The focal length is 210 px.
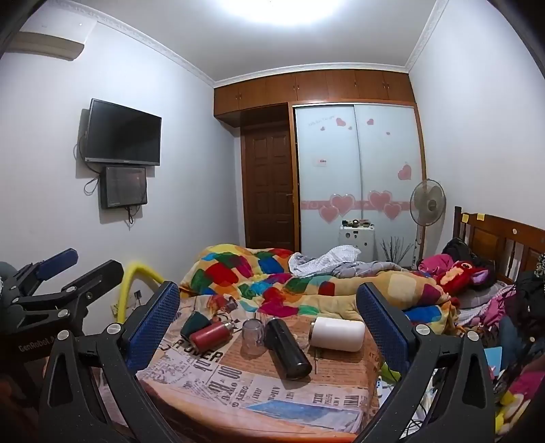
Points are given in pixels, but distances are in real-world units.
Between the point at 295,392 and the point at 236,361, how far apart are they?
180 mm

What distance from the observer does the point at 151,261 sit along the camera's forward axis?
158.0 cm

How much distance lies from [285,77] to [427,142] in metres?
1.84

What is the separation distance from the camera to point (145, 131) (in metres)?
1.36

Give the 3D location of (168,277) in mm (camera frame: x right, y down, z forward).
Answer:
(-906, 486, 1779)

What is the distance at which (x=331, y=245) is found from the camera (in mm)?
2322

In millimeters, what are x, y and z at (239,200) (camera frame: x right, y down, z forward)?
(-408, -380, 3249)

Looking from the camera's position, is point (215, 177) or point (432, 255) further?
point (215, 177)

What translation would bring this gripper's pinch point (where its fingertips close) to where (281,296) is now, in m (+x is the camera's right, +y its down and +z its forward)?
(0.071, 0.291, 0.802)

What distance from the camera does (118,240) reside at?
1252 millimetres

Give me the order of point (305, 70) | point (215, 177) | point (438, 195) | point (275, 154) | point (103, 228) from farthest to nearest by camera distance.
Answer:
point (275, 154)
point (215, 177)
point (305, 70)
point (438, 195)
point (103, 228)

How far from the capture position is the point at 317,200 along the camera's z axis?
231.7 cm

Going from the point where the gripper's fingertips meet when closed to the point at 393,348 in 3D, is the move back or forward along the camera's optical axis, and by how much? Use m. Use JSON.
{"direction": "back", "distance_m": 0.057}

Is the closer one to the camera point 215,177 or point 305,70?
point 305,70

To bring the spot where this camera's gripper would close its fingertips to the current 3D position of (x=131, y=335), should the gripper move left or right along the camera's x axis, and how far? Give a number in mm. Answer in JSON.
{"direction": "left", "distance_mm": 62}

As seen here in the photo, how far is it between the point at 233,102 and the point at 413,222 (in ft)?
8.64

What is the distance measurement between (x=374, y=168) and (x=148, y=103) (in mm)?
2348

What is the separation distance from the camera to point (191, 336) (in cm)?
49.2

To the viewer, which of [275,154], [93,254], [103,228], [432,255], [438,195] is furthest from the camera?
[275,154]

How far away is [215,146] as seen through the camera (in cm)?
258.6

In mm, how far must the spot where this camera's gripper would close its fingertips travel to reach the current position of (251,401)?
394

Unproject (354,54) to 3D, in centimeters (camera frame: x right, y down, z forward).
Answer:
(98.7, -190.1, 159.7)

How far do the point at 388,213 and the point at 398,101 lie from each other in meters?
1.35

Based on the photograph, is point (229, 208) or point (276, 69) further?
point (229, 208)

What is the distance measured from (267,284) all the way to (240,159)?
8.137ft

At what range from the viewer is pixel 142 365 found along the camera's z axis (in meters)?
0.07

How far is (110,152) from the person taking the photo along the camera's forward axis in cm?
107.8
